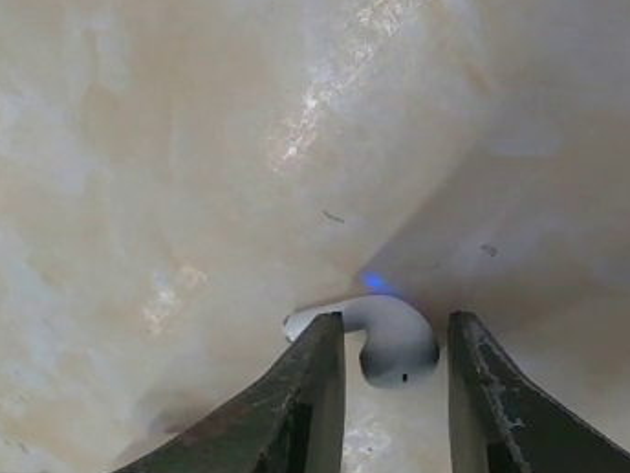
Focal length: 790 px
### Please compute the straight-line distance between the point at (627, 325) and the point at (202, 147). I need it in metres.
That's roughly 0.08 m.

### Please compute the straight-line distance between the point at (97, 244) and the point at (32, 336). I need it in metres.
That's roughly 0.04 m.

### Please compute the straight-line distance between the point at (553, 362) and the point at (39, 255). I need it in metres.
That's roughly 0.11 m.

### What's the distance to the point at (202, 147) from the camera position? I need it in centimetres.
15 cm or so.

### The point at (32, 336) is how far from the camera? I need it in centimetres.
The point at (32, 336) sits about 19 cm away.

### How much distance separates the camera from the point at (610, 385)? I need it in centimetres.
That's 14 cm.

